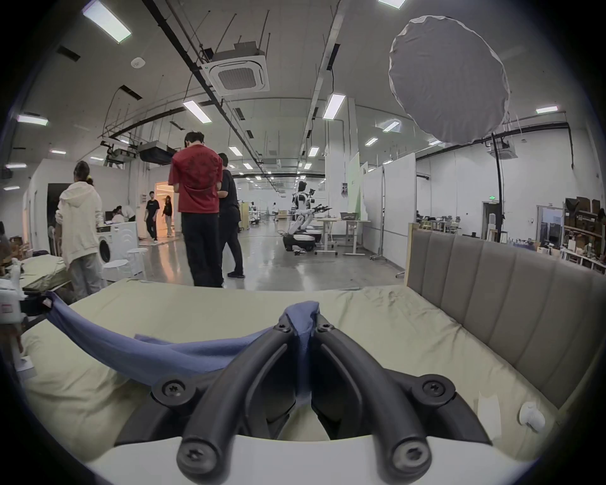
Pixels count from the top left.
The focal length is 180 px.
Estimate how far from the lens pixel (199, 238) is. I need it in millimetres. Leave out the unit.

1299

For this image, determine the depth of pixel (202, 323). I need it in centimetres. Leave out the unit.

59.1

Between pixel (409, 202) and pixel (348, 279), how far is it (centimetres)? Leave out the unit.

142.3

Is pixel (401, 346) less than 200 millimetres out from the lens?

No

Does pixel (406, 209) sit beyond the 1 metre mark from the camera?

Yes

